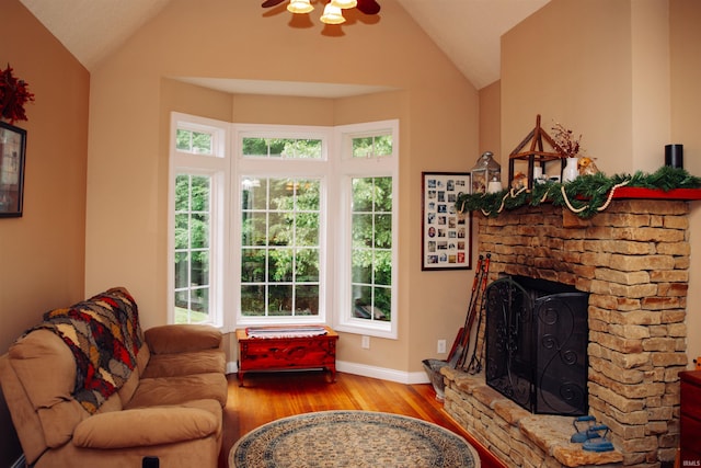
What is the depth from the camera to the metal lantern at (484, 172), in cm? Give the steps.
Edge pixels: (485, 151), (485, 192)
Physical size across the view ≈ 31.6 cm
Size in the image = 192 − 151 = 41 px
Focal length ≈ 550 px
Distance = focal length × physical size ÷ size in the image = 550 × 31.6 ÷ 41 = 423.9 cm
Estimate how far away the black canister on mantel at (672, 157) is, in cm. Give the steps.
Edge pixels: (674, 143), (674, 168)
Physical size across the view ≈ 12.9 cm
Size in the image = 168 − 143 = 25 px
Distance = focal length × physical size ÷ size in the image = 550 × 12.9 ÷ 25 = 283.8 cm
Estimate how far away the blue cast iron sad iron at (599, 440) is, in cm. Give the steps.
Edge pixels: (582, 446), (614, 446)
Physical size across the view ≈ 16.1 cm
Size in the image = 614 − 582 = 32 px
Distance = focal length × physical size ÷ size in the image = 550 × 16.1 ÷ 32 = 276.7 cm
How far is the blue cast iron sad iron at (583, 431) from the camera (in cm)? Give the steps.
Edge pixels: (570, 435), (598, 435)
Physical size across the view ≈ 14.5 cm
Size in the image = 598 − 570 = 28 px
Distance = focal length × physical size ÷ size in the image = 550 × 14.5 ÷ 28 = 284.8 cm
